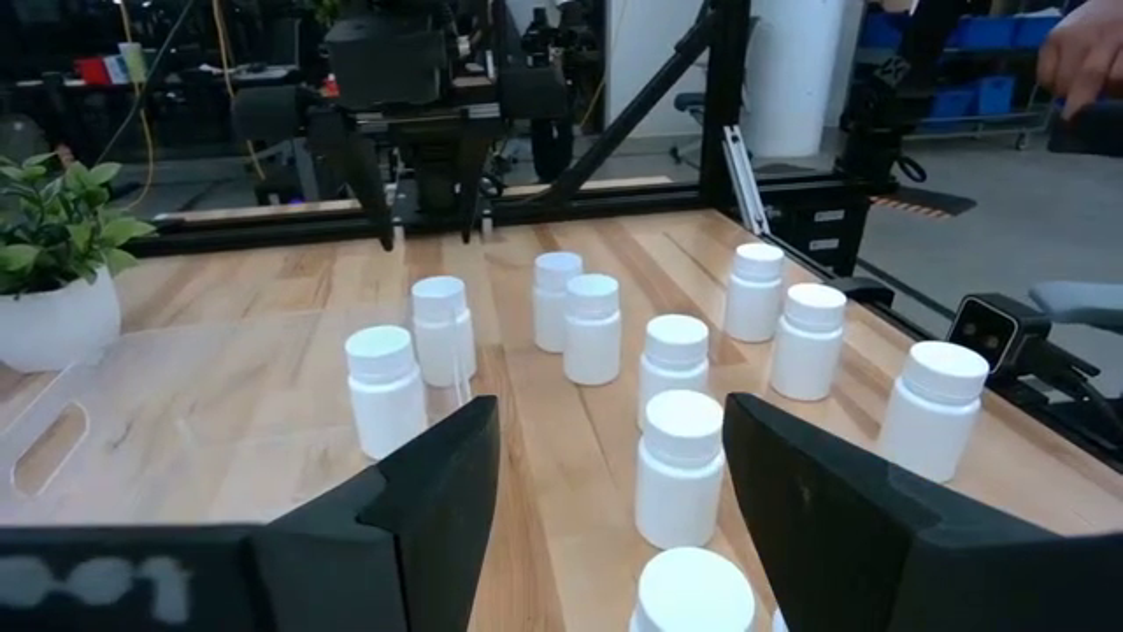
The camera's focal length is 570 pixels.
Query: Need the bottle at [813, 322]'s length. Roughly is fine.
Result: 8 centimetres
